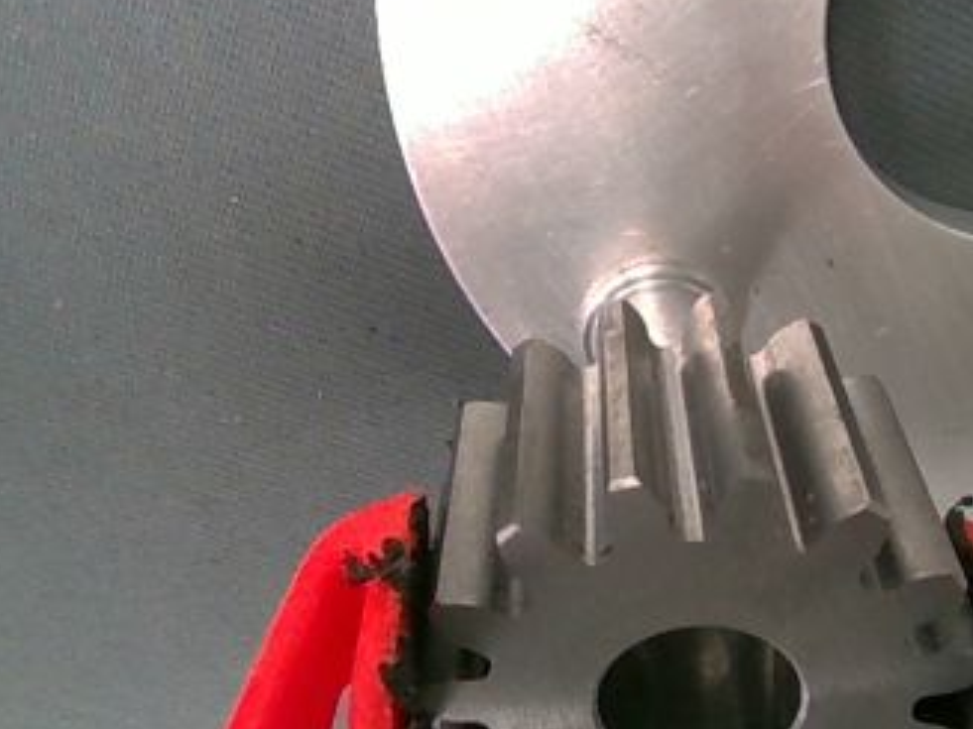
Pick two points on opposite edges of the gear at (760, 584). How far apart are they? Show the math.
Physical span ~ 3.6 cm
Opposite edges: (434, 596), (961, 578)
Span in pixels = sqrt((961 - 434)**2 + (596 - 578)**2) = 527 px
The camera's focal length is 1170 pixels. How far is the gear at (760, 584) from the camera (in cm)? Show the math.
Depth = focal length * physical span / span in pixels = 1170 * 3.6 / 527 = 8.0 cm
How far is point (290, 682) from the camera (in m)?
0.073
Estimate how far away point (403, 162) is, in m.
0.128
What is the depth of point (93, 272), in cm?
13.4
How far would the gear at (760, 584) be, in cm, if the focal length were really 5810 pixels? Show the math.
Depth = focal length * physical span / span in pixels = 5810 * 3.6 / 527 = 39.7 cm
